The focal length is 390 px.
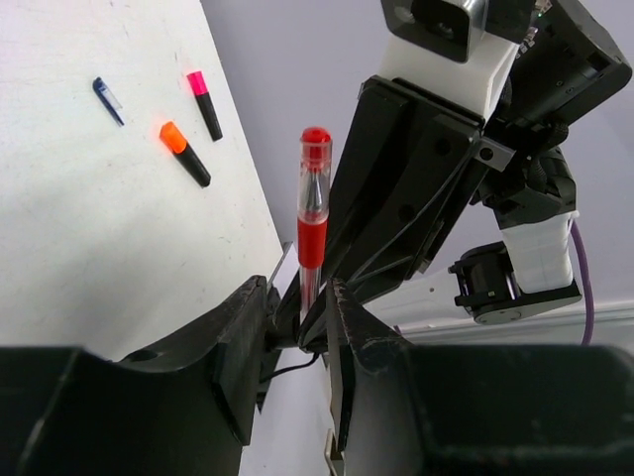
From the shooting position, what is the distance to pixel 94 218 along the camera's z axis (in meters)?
0.366

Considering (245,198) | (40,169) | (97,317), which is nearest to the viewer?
(40,169)

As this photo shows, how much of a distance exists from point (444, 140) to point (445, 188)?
2.4 cm

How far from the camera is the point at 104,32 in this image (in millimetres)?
422

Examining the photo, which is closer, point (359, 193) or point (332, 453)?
point (359, 193)

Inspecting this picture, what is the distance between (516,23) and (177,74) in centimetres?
51.7

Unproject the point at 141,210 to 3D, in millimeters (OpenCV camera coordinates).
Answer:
(-187, -35, 431)

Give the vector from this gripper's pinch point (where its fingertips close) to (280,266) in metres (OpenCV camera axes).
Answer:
(-0.055, 0.035, 0.672)

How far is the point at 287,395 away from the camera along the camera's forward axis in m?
0.745

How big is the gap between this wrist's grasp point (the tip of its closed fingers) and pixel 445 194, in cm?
8.7

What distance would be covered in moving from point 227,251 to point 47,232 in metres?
0.307

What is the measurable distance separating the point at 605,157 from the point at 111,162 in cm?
81.7

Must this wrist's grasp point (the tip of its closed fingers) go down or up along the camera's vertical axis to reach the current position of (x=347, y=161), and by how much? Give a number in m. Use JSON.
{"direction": "up", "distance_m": 0.056}

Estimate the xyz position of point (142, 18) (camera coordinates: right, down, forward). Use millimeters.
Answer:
(-216, -288, 497)

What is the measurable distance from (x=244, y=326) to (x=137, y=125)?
42.6 cm

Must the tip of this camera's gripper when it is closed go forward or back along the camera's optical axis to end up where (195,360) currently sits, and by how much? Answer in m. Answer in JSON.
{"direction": "back", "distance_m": 0.080}

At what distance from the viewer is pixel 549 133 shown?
24.5 cm

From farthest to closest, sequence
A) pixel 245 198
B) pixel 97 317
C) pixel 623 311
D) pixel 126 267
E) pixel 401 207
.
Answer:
pixel 623 311 → pixel 245 198 → pixel 126 267 → pixel 97 317 → pixel 401 207

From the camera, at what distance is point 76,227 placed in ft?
1.128

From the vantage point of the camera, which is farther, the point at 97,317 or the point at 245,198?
the point at 245,198

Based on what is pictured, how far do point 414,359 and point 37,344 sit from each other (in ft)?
1.115

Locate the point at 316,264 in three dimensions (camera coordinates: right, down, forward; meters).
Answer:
(0.003, 0.009, 0.155)

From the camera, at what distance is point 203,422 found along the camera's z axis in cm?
6.3

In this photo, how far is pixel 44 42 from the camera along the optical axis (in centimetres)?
34.4

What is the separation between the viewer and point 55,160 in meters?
0.335

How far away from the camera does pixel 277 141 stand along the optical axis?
0.818 m

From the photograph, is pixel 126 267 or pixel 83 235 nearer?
pixel 83 235
